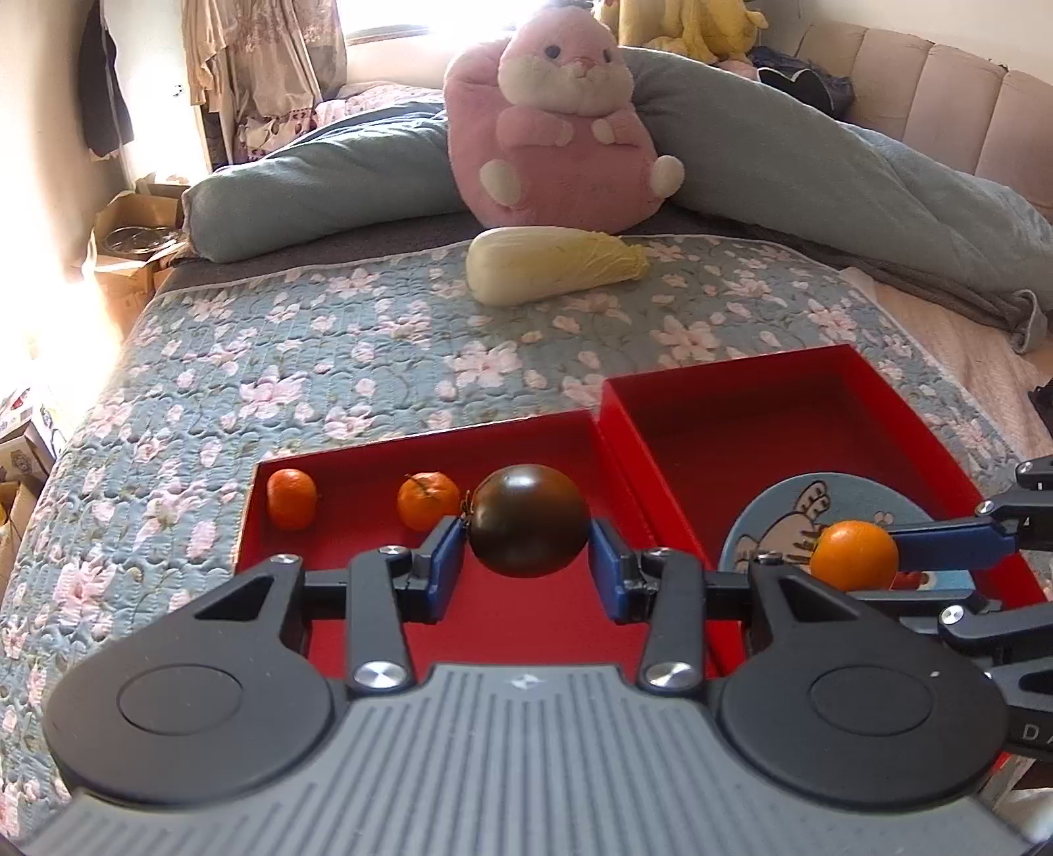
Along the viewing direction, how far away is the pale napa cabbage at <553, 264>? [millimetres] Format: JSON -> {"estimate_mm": 495}
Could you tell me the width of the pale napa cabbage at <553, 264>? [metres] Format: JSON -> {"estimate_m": 0.075}
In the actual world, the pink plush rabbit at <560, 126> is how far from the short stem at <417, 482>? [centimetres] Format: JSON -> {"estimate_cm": 50.4}
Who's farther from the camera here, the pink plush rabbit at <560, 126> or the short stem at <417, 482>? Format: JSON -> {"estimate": "pink plush rabbit"}
